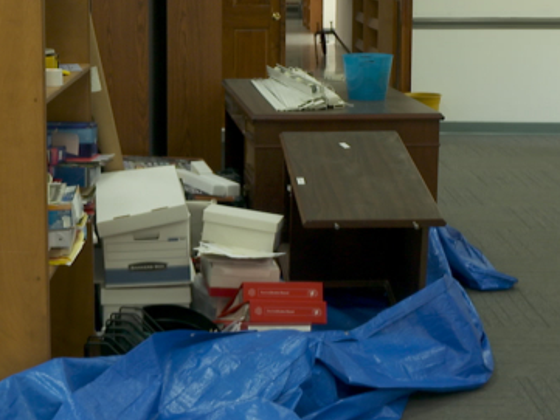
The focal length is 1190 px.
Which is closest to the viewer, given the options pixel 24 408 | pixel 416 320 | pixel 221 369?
pixel 24 408

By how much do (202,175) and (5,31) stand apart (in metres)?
2.00

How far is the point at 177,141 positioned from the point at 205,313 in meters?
1.72

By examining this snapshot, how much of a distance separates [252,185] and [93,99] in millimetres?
824

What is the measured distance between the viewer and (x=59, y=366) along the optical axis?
10.0 ft

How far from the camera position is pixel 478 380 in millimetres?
4000

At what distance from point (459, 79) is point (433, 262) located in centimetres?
421

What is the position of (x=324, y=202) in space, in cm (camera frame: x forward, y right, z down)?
(429, 15, -3)

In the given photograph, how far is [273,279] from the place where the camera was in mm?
4195

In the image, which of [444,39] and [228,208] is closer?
[228,208]

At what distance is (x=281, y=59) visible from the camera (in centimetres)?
893

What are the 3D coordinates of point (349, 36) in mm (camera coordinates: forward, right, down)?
(11366, 641, -1629)

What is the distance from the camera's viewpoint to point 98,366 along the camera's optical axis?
3246 mm

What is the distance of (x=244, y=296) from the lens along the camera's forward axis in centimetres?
404

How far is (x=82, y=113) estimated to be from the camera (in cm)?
427

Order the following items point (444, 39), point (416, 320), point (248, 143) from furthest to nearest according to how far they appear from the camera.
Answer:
point (444, 39), point (248, 143), point (416, 320)

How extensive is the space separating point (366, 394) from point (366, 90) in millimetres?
2120

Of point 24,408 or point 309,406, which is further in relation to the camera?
point 309,406

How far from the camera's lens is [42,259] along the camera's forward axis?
3.05 meters

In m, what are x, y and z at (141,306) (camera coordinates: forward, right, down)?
(3.99, -0.46, 0.32)

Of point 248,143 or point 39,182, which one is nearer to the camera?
point 39,182

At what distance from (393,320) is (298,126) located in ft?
4.03

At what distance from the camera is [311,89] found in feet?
17.2
